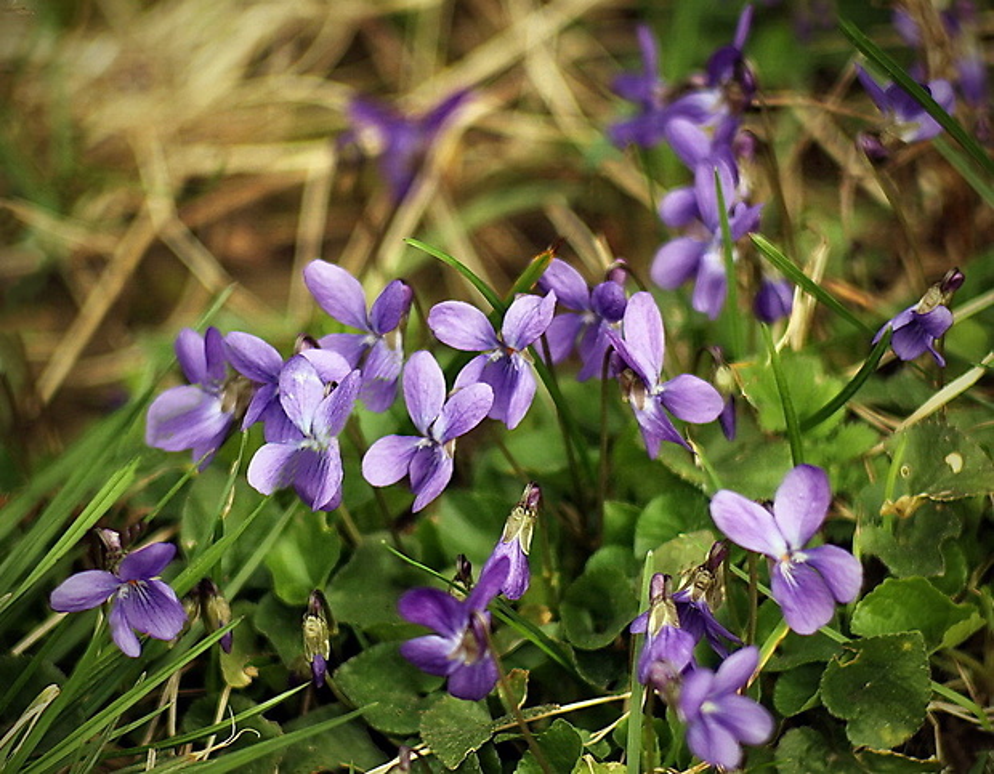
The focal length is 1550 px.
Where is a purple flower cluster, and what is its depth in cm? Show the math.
Position in the image: (709, 167)
Opposite edges: (645, 29), (719, 311)
Span in pixels = √((719 - 645)² + (311 - 29)²) = 292 px
True span ≈ 4.5 cm
Depth = focal length · true span / span in pixels = 1550 · 4.5 / 292 = 23.9 cm
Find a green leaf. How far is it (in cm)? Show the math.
Position in the image: (914, 612)
Opposite edges: (856, 606), (981, 624)
Span in pixels = √((981 - 856)² + (624 - 606)²) = 126 px
True span ≈ 1.7 cm
Depth = focal length · true span / span in pixels = 1550 · 1.7 / 126 = 20.9 cm
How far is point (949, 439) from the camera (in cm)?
21.9
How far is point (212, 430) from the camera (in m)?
0.218
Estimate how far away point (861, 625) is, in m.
0.212
